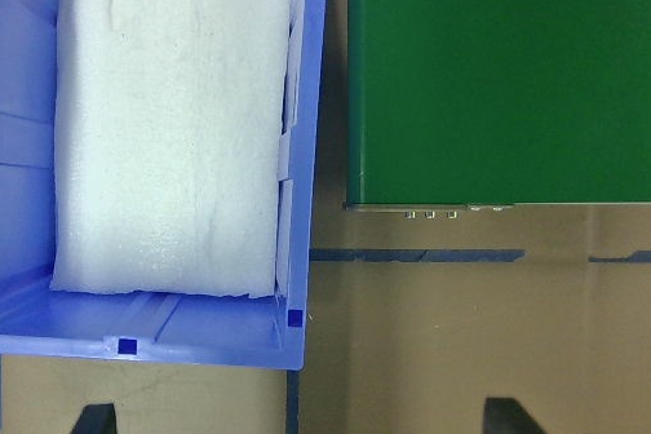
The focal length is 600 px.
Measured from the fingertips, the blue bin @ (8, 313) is 274 millimeters away.
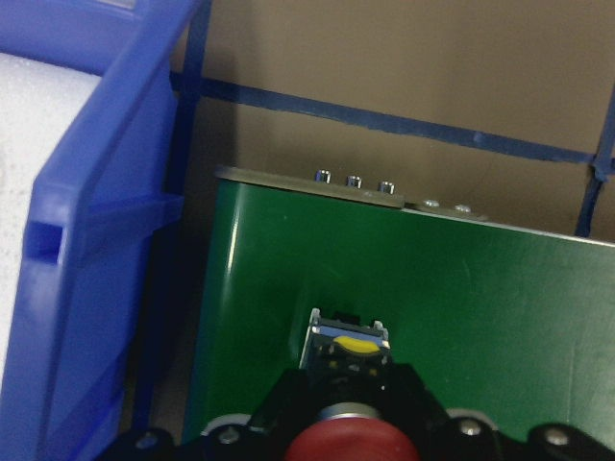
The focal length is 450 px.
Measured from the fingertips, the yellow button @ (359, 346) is 18 millimeters away.
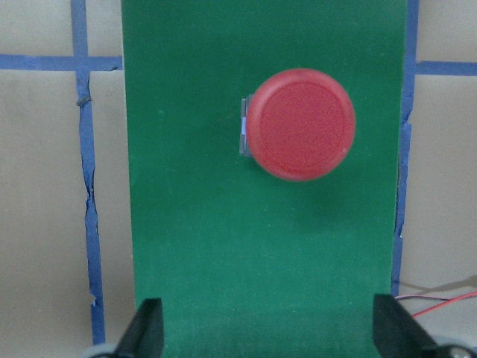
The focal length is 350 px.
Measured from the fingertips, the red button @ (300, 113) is 88 millimeters away.
